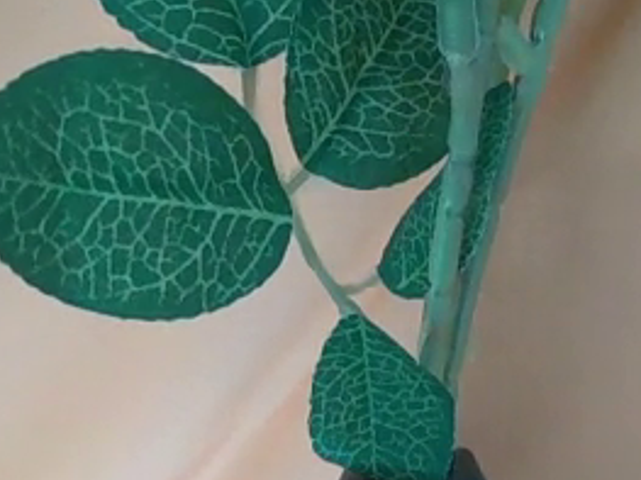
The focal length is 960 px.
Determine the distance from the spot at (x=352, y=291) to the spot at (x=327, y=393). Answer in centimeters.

~3.8 centimeters

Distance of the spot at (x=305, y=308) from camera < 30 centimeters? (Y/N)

Y

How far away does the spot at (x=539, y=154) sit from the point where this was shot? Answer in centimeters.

~14.9 centimeters

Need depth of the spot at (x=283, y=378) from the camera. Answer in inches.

~6.7 inches

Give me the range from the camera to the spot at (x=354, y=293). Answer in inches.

~6.4 inches

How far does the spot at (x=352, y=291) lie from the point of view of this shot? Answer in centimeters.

~16.2 centimeters

